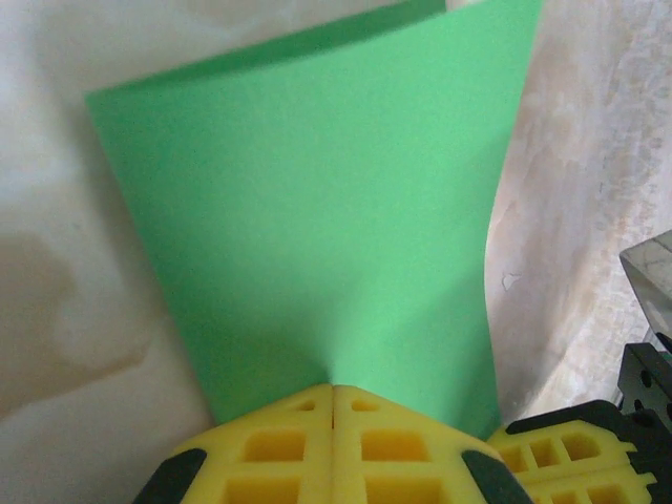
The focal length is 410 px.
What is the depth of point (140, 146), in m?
0.06
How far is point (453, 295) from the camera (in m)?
0.12
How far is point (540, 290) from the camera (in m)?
0.18
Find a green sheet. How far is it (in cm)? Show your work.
Pixel: (309, 173)
Edge pixels: (295, 390), (315, 29)
Size in the image = sqrt((315 - 295)^2 + (390 - 29)^2) = 362 px
Physical size: about 7.2 cm
Depth = focal length * physical size / size in the image = 410 * 7.2 / 362 = 8.2 cm
